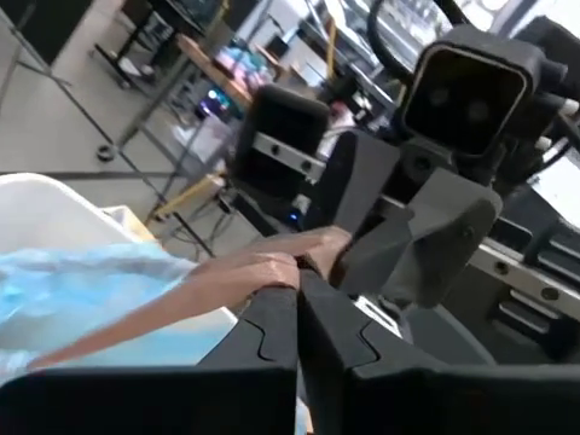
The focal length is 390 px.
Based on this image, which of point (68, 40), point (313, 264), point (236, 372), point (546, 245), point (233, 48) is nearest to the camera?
point (236, 372)

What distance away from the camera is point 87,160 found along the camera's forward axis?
248.7 centimetres

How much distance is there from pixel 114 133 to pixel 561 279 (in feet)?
10.776

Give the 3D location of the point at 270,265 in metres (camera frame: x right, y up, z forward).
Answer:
(-0.005, -0.013, 0.104)

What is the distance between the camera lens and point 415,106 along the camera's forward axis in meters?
0.200

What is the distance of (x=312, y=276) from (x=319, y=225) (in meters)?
0.081

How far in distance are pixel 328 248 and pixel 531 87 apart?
118mm

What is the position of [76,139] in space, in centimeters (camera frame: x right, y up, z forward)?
(-146.2, 53.4, 257.5)

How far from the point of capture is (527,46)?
186 mm

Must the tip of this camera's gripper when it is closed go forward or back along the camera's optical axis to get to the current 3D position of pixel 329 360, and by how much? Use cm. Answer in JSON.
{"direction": "back", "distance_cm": 4.1}

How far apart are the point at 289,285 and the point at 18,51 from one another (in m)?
3.749

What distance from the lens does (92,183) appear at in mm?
2344

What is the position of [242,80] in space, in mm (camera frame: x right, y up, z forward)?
(-308, 875, 2488)

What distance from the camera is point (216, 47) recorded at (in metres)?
2.418

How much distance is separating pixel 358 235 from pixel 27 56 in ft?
12.148

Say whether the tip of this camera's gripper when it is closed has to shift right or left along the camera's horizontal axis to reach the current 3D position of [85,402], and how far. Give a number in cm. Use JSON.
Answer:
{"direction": "left", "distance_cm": 2.0}

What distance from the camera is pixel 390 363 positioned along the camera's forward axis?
2.34 inches

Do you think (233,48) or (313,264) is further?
(233,48)

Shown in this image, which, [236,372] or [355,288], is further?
[355,288]

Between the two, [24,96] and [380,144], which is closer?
[380,144]

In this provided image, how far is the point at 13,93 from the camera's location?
96.01 inches

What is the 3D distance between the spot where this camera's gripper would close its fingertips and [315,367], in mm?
33

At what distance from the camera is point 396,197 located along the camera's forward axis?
0.614 feet

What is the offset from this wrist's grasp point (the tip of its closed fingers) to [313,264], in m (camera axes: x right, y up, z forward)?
(0.005, 0.006, 0.014)

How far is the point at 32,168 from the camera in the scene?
2048mm

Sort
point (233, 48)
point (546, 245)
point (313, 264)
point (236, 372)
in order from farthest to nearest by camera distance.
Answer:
1. point (233, 48)
2. point (546, 245)
3. point (313, 264)
4. point (236, 372)

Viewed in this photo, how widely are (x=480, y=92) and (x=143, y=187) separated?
2.815 m
